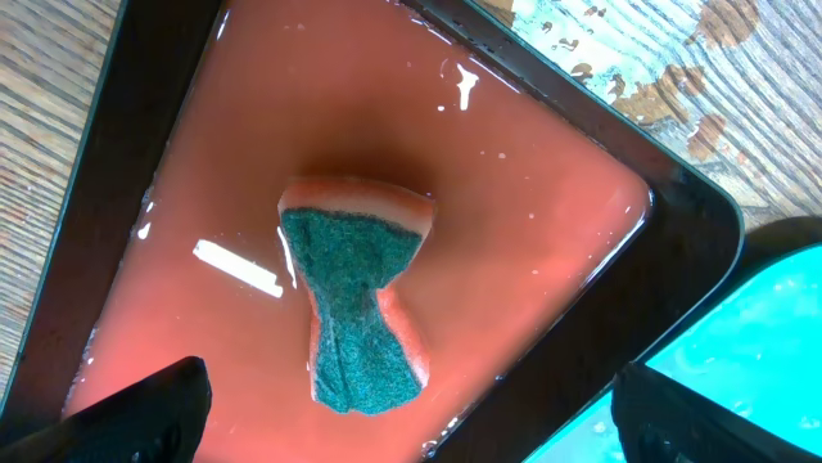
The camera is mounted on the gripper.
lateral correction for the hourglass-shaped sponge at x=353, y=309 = left
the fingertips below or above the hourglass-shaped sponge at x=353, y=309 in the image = below
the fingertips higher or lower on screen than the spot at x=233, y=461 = higher
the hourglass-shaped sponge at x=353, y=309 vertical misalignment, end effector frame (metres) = 0.020 down
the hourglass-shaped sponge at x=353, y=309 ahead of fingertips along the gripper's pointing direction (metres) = 0.054
